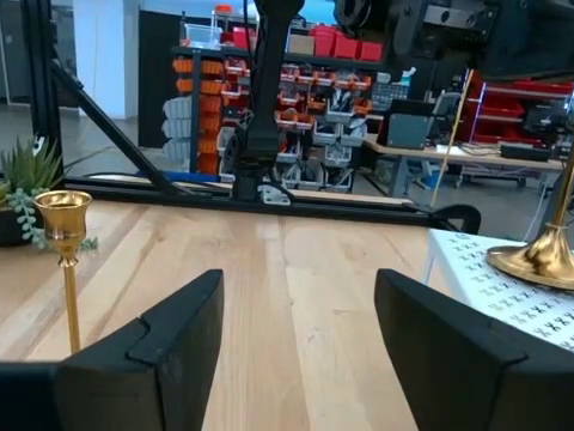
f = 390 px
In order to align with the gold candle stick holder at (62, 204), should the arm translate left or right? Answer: Left
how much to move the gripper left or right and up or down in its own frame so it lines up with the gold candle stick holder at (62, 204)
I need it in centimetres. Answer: 13.4 centimetres left, 2.0 centimetres down
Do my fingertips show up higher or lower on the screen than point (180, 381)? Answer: Higher
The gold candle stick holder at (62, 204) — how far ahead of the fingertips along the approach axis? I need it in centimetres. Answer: 13.2 centimetres
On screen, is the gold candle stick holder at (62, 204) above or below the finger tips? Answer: Above
